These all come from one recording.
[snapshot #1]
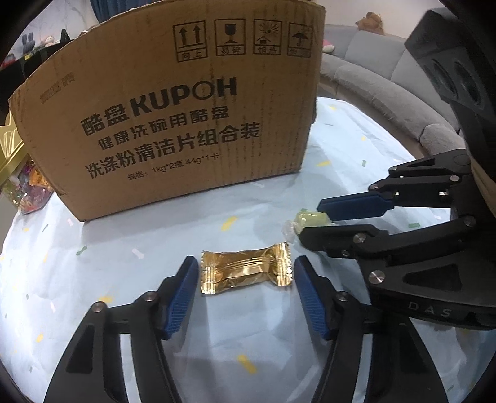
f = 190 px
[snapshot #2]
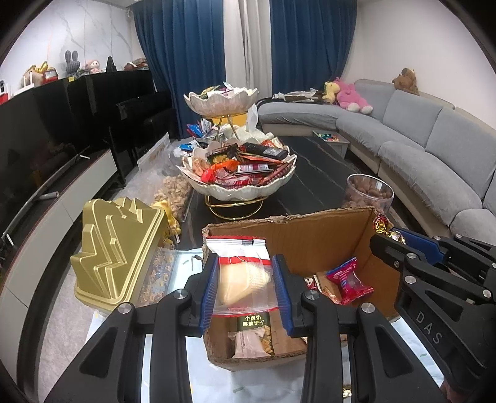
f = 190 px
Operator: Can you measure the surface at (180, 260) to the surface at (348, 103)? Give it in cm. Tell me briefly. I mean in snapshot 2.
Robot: Close to 226.4 centimeters.
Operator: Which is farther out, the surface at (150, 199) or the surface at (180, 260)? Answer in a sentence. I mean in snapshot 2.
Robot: The surface at (150, 199) sits farther back.
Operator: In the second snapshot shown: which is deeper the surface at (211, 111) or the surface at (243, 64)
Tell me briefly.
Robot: Probably the surface at (243, 64).
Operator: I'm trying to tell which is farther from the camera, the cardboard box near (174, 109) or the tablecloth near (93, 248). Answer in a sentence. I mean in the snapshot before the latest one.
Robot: That would be the tablecloth.
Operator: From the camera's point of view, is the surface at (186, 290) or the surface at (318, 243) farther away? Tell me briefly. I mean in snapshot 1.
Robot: The surface at (318, 243), by depth.
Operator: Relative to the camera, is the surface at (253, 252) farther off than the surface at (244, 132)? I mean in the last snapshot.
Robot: Nope.
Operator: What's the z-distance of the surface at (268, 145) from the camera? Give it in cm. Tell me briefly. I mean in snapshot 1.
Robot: Roughly 14.1 centimeters from the viewpoint.
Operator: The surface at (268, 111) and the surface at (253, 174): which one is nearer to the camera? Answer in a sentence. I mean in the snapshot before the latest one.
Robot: The surface at (268, 111) is in front.
